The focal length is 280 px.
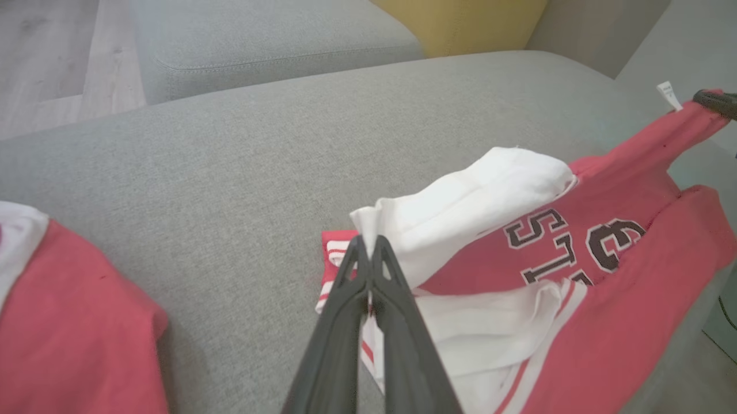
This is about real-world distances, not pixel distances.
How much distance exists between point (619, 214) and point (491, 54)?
15.87 inches

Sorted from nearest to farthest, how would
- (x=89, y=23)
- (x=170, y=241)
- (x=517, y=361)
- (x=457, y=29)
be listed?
(x=517, y=361), (x=170, y=241), (x=457, y=29), (x=89, y=23)

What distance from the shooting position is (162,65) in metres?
0.431

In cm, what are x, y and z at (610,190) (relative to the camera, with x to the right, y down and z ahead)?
(22.5, -2.7, 25.7)

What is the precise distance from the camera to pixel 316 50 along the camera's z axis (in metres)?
0.509

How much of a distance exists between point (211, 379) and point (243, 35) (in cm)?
53.1

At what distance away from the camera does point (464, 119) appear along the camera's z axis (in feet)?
1.064

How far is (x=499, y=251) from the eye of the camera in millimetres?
215

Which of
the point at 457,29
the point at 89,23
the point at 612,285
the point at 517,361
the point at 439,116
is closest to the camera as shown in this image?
the point at 517,361

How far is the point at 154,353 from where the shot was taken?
0.408 feet

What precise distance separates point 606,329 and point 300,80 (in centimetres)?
40.2

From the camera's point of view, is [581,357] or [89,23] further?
[89,23]

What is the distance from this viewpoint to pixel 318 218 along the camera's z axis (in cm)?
21.4

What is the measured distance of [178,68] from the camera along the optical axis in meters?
0.427

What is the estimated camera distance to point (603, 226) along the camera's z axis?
243 mm

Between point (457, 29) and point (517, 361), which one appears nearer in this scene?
point (517, 361)

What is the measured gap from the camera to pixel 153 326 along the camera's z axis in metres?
0.129

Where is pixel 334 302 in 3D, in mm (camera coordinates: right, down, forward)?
(-9, 21, 72)

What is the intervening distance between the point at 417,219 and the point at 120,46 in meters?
1.618

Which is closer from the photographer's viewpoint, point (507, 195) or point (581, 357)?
point (507, 195)

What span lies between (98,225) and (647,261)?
0.432 metres

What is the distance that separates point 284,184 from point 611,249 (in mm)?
282

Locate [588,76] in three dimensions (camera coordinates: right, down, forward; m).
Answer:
(0.409, -0.269, 0.511)
